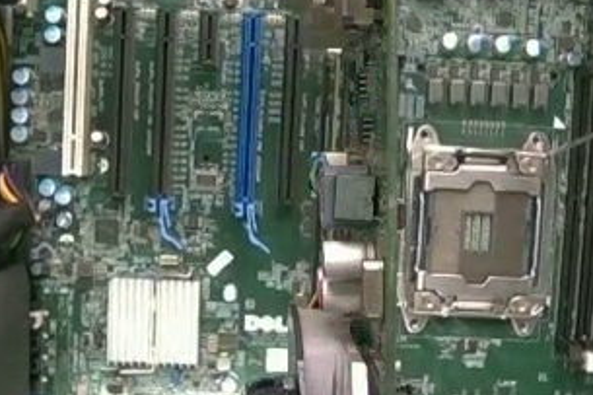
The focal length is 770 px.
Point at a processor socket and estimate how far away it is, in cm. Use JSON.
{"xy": [475, 246], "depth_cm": 37.9}
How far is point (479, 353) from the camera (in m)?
0.385
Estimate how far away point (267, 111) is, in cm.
37.2
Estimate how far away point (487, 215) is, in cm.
37.9
